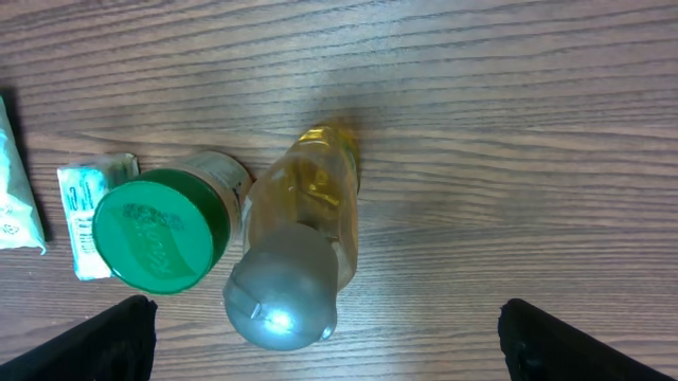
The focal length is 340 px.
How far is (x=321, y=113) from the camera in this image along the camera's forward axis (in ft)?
0.774

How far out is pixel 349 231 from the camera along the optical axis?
0.427ft

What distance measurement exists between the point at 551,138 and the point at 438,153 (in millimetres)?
76

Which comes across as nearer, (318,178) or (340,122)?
(318,178)

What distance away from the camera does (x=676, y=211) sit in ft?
0.785

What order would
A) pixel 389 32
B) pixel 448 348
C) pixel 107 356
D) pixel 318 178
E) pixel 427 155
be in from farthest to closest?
pixel 448 348 > pixel 427 155 > pixel 389 32 > pixel 318 178 > pixel 107 356

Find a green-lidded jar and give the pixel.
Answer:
(160,233)

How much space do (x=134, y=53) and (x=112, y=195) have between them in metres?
0.115

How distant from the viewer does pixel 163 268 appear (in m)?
0.182

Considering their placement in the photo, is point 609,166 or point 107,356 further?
point 609,166

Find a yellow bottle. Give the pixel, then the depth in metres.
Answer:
(303, 233), 0.105 metres

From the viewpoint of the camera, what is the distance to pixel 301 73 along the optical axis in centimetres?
22.9

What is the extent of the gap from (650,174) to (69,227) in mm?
385

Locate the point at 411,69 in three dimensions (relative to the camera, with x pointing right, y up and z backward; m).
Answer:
(0.049, 0.078, -0.224)

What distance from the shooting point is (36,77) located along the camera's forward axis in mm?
240

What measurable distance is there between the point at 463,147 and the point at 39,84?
11.86 inches

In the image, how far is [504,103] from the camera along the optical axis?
226 millimetres

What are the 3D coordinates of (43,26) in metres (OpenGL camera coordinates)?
(-0.197, 0.109, -0.230)

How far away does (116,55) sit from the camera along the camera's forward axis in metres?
0.233
